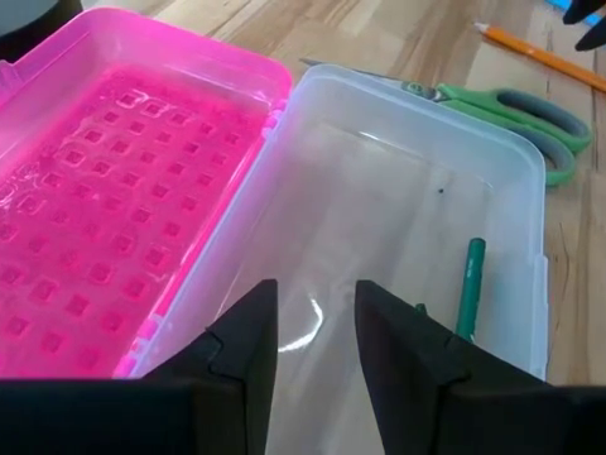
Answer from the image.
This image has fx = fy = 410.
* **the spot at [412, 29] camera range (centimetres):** 33.7
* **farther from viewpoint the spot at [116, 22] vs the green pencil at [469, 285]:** spot at [116, 22]
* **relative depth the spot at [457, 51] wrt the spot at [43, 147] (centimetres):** 11.1
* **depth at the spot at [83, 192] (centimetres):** 20.6
